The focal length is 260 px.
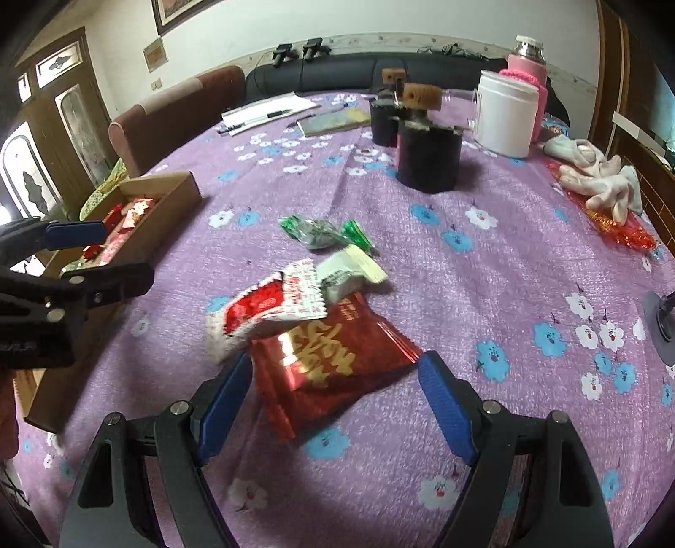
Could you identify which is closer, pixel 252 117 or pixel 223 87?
pixel 252 117

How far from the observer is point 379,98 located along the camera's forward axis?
290 mm

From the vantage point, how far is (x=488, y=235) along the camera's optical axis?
0.17m

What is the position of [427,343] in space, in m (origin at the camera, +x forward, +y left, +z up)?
(0.127, -0.048, -0.031)

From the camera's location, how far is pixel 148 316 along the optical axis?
0.16 metres

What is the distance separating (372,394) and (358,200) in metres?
0.15

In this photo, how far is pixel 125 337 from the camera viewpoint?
0.15m

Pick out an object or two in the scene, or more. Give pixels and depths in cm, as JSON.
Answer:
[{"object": "box", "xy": [169, 198], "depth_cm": 20.2}, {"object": "white-and-red packet", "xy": [270, 304], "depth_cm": 12.6}]

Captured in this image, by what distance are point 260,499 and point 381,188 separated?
23.1 cm

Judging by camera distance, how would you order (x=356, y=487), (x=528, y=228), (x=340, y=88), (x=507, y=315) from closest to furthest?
(x=356, y=487) → (x=507, y=315) → (x=528, y=228) → (x=340, y=88)

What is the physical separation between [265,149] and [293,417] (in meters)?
0.33

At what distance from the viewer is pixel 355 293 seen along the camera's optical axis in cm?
13.6

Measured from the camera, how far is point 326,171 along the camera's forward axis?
0.785ft

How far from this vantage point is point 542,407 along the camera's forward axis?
91 millimetres

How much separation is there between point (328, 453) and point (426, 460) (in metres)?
0.04

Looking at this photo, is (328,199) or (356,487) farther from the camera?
(328,199)

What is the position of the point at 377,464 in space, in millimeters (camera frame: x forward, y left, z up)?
(93, -18, -80)

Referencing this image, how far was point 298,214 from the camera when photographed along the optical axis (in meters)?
0.20
